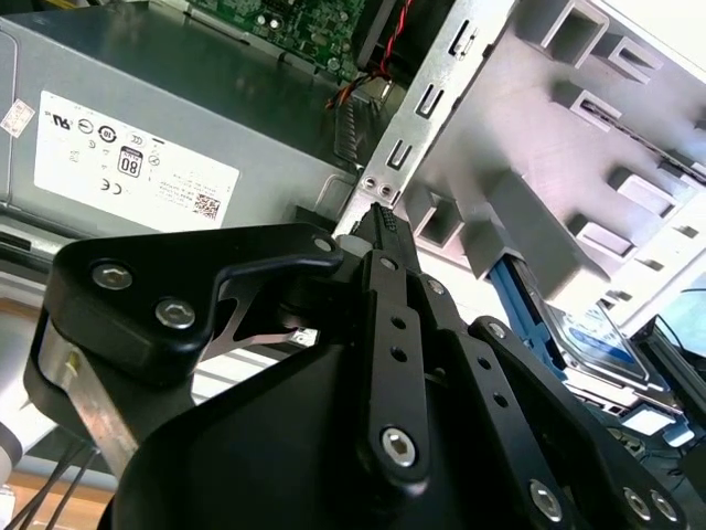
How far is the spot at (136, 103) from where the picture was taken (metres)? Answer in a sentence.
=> In this image, the depth of the spot at (136, 103) is roughly 0.165 m.
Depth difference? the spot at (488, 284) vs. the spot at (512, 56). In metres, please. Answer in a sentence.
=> From the viewpoint, the spot at (488, 284) is farther than the spot at (512, 56) by approximately 0.115 m.
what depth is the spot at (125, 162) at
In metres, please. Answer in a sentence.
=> Relative to the camera, the spot at (125, 162) sits at a depth of 0.178 m.
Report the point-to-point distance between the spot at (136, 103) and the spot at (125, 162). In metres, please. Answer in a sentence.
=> The straight-line distance between the spot at (136, 103) and the spot at (125, 162) is 0.026 m.
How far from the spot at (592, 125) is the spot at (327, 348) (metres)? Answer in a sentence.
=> A straight line from the spot at (327, 348) to the spot at (592, 125) would be 0.321 m long.
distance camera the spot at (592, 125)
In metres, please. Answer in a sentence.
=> Measured from the camera, the spot at (592, 125) is 0.322 m away.
